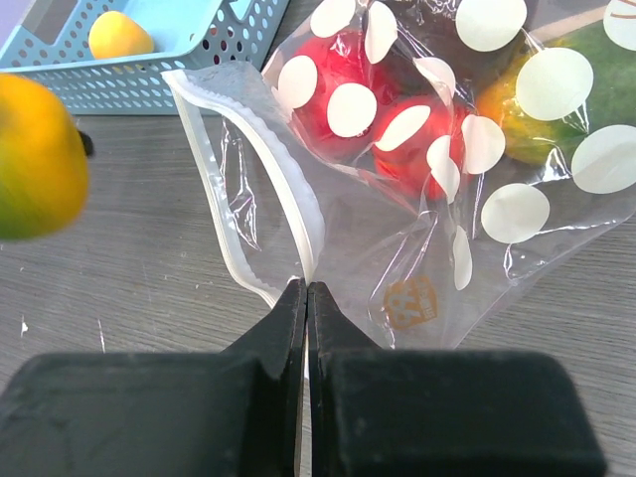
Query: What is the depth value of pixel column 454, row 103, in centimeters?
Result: Roughly 18.7 cm
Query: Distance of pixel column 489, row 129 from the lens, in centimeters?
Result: Roughly 18.6 cm
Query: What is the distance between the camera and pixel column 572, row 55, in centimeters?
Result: Roughly 16.3 cm
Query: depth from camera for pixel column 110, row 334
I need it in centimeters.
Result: Roughly 32.0 cm
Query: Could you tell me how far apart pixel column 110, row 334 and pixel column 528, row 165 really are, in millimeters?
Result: Roughly 322 mm
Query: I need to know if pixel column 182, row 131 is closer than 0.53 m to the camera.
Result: Yes
